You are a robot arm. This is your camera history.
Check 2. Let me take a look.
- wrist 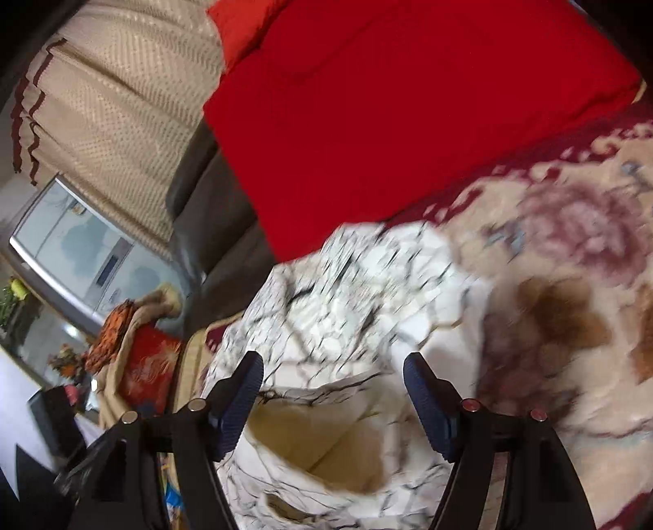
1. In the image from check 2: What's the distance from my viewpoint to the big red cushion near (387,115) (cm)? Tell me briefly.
Estimated at 30.7 cm.
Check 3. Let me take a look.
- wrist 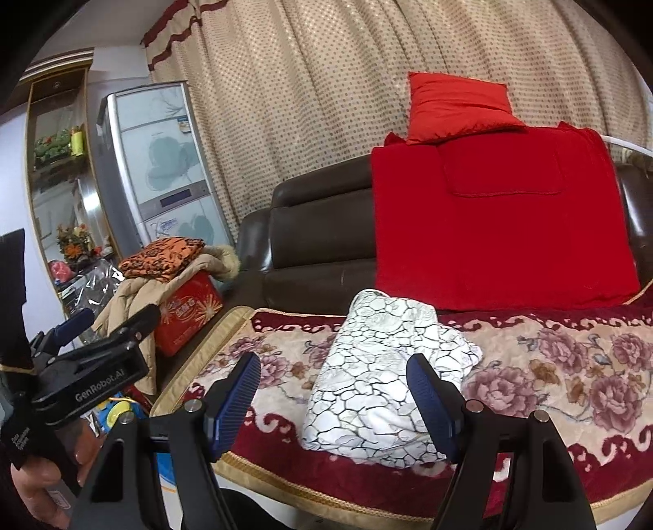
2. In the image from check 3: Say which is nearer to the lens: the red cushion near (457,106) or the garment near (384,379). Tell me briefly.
The garment is closest.
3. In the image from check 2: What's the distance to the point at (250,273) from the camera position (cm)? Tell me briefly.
The depth is 58.5 cm.
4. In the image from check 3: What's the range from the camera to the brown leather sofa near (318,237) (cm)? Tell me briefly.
Looks like 85.1 cm.
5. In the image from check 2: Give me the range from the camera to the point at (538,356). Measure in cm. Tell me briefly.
That's 10.7 cm.
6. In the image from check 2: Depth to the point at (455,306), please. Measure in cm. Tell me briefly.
It's roughly 14.6 cm from the lens.
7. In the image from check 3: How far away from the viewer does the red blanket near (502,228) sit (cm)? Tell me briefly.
Estimated at 53.9 cm.
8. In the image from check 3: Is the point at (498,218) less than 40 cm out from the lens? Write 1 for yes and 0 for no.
0
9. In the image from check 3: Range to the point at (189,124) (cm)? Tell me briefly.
Looks like 96.8 cm.
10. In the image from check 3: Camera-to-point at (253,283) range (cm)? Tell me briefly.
96.9 cm, roughly.
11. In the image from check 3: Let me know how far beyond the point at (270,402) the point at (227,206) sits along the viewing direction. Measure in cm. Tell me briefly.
Close to 75.6 cm.
